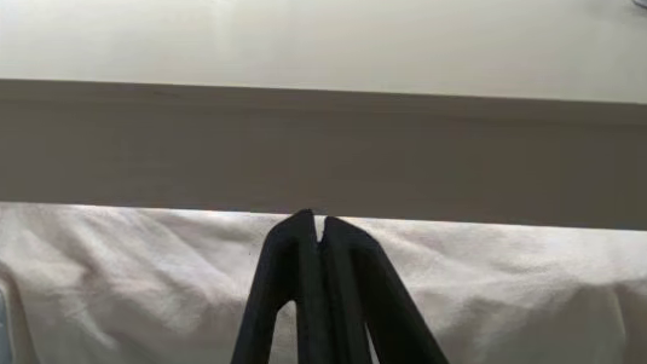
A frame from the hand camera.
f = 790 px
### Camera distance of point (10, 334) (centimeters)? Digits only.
79.5

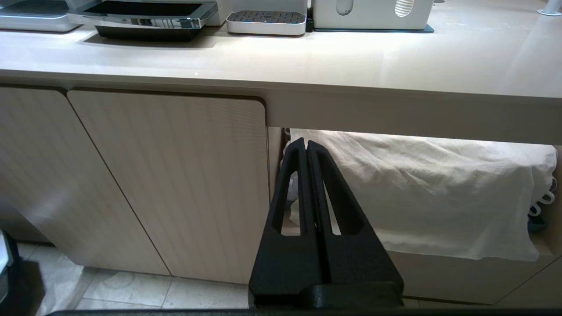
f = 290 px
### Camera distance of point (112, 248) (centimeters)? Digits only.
104.8

